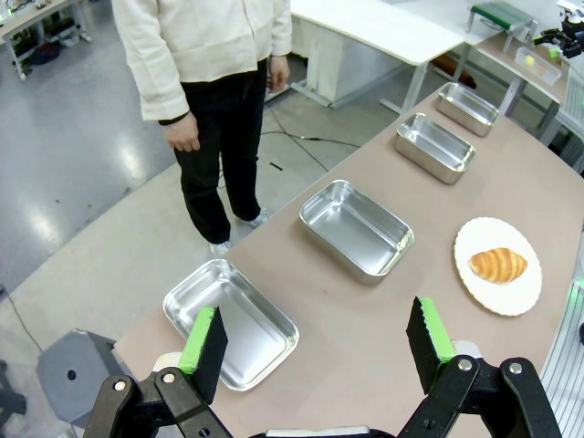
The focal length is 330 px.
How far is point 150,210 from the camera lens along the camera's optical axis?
170.9 cm

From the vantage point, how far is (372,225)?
0.598 m

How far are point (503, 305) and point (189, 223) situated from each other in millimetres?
1491

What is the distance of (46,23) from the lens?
302.3cm

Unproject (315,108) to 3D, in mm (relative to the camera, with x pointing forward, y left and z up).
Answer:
(2267, -167, 827)

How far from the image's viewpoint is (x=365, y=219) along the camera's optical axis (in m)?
0.604

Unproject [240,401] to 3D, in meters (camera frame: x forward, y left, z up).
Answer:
(0.431, 0.075, -0.259)

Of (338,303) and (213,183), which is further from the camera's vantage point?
(213,183)

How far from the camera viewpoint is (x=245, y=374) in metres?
0.451

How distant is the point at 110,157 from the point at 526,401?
2295 mm

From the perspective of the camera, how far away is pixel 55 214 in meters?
1.653

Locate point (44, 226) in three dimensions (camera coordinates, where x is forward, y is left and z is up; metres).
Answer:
(1.603, 1.491, -0.017)

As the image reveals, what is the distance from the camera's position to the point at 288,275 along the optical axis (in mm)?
552

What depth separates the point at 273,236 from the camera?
0.591 meters

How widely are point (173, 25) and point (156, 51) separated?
73mm

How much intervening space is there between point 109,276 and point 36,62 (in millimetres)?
3402

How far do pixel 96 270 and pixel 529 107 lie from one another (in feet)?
13.178

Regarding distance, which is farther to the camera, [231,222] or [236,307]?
[231,222]

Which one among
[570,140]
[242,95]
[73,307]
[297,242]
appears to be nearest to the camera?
[297,242]

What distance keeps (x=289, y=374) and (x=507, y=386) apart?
0.426 m

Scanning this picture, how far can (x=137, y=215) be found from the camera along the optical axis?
168.5 cm

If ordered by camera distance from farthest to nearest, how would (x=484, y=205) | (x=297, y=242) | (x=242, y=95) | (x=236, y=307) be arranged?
(x=242, y=95) > (x=484, y=205) > (x=297, y=242) > (x=236, y=307)

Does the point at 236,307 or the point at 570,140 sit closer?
the point at 236,307
